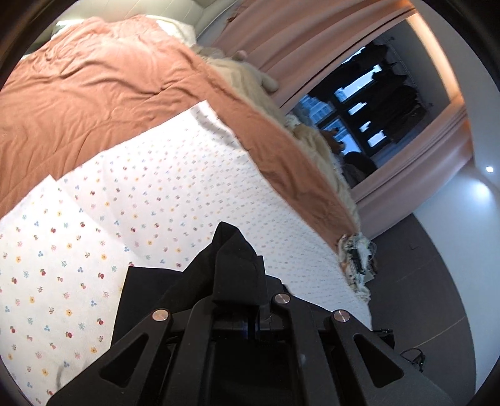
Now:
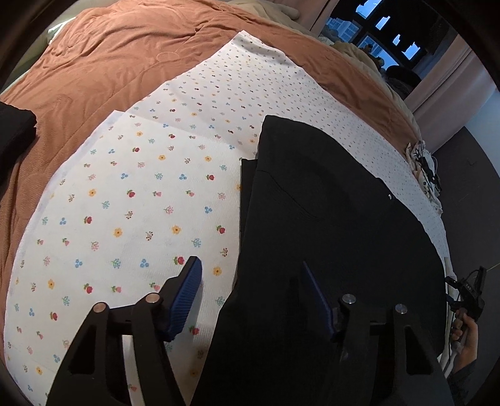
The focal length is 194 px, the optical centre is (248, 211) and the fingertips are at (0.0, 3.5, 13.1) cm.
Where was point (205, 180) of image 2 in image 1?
[96, 277]
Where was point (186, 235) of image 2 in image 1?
[75, 318]
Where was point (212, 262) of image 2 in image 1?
[90, 343]
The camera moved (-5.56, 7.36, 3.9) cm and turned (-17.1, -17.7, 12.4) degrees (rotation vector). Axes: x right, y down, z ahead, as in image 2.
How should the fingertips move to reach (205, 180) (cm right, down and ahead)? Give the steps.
Same point in image 1: (96, 277)
Lens distortion: too large to triangulate
Depth ≈ 17.4 cm
Right of the camera ≈ -4.0 cm
Down from the camera ≈ -2.9 cm
From the fingertips = (right, down, depth) − fingertips = (-4.0, -2.9, 17.4) − (0.0, 3.5, 13.1) = (-4.0, -6.4, 4.3) cm
Would the fingertips close on that exact spot? no
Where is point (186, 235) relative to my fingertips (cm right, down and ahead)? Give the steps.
Same point in image 1: (75, 318)
Lens distortion: too large to triangulate
Depth ≈ 14.3 cm
Right of the camera ≈ -4.8 cm
Down from the camera ≈ 1.8 cm
From the fingertips = (right, down, depth) − fingertips = (-4.8, 1.8, 14.3) − (0.0, 3.5, 13.1) = (-4.8, -1.7, 1.2) cm
Would the fingertips close on that exact spot? no
